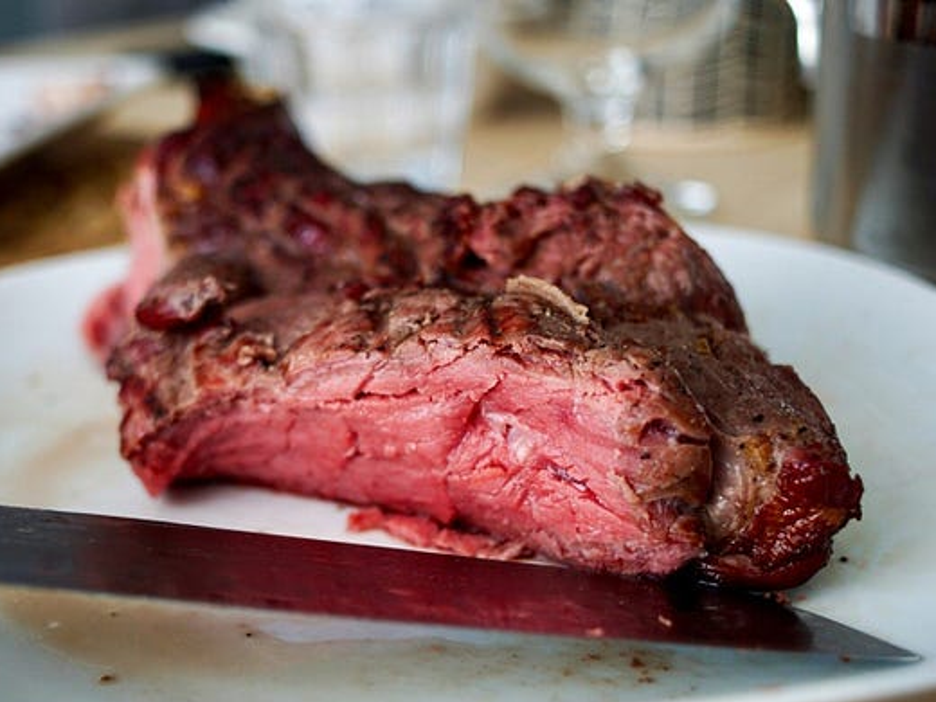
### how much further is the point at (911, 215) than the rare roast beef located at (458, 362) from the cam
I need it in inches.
4.3 inches

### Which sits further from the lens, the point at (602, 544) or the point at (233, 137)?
the point at (233, 137)

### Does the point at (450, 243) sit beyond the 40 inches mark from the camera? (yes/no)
no

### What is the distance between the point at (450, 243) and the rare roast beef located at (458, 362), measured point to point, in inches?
2.1 inches

